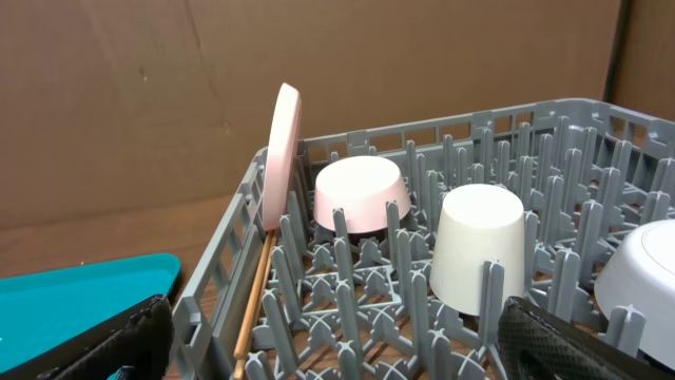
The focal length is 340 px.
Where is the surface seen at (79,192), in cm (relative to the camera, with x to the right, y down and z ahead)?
(-46.9, 0.7, 62.3)

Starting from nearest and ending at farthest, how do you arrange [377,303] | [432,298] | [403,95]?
[432,298] → [377,303] → [403,95]

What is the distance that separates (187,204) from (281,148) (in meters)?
0.360

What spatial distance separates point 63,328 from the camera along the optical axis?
14.60 inches

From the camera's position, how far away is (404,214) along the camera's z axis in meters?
0.384

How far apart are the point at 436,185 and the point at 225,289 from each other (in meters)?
0.269

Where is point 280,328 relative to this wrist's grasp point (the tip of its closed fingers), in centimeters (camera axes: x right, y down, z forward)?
(-4.0, 6.8, 15.6)

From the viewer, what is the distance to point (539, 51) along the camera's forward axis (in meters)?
0.556

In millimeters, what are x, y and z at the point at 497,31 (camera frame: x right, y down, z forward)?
(259, -250, 540)

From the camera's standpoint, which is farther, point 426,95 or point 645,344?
point 426,95

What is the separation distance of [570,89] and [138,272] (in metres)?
0.733

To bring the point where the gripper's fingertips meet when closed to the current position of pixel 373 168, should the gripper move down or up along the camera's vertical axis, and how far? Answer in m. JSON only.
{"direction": "up", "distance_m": 0.059}

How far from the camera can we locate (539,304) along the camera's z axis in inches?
11.64

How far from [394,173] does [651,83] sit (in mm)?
487

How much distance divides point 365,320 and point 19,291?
0.470 metres

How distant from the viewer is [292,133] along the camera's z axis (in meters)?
0.363

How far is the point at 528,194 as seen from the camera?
424 millimetres

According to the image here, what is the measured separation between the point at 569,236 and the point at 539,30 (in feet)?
1.184

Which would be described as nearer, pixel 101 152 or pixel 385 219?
pixel 385 219

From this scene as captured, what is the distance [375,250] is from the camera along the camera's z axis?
373mm

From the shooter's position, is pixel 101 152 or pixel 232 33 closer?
pixel 232 33

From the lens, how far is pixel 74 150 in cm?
58.7

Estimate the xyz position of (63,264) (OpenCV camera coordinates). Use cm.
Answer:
(-40.2, 11.3, 50.3)

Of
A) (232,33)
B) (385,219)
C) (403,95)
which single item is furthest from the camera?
(403,95)

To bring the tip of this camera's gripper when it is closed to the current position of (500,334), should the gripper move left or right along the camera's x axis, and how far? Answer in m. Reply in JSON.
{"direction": "right", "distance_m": 0.047}

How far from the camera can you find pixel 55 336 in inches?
14.28

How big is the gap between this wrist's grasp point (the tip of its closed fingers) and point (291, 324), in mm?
240
